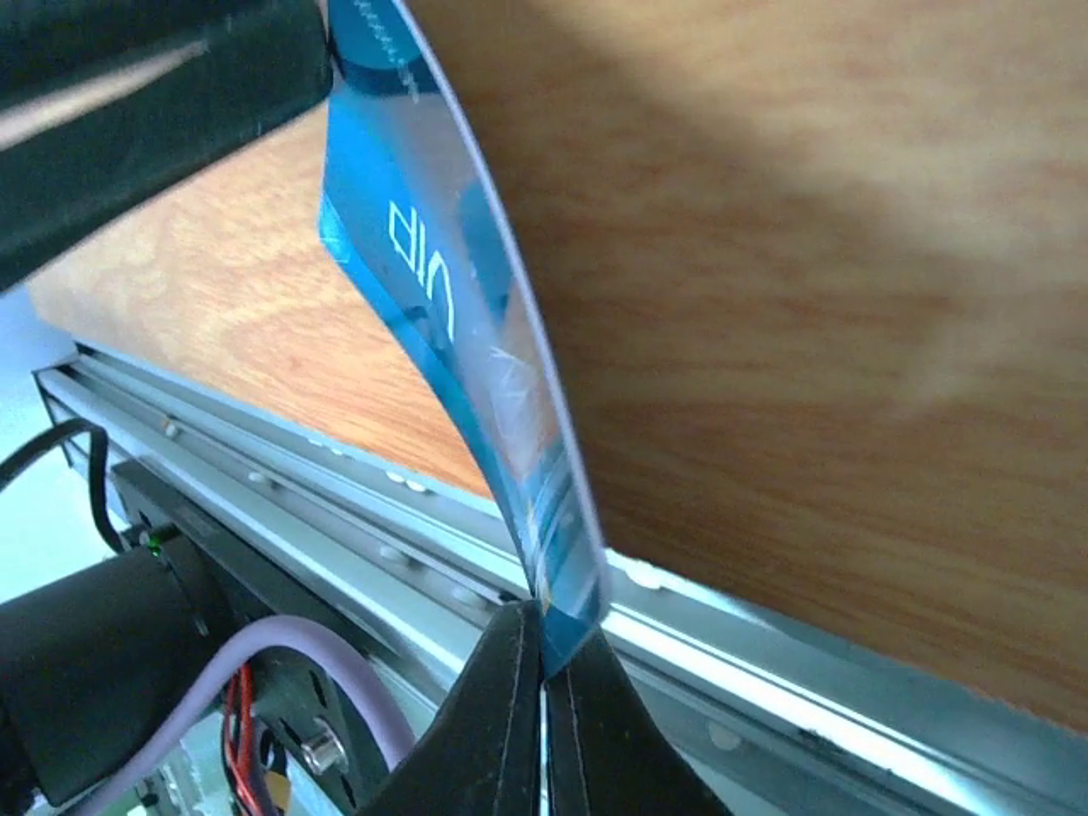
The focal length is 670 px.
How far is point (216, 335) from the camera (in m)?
0.172
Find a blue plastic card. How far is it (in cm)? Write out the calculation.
Position in the image: (413, 225)
Edge pixels: (335, 48), (593, 628)
Apparent size = √((593 − 335)² + (628 − 48)²) = 635 px
Actual size ≈ 7.8 cm
Depth = focal length × actual size ÷ apparent size = 670 × 7.8 ÷ 635 = 8.2 cm
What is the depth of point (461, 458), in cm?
10.7
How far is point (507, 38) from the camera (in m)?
0.074
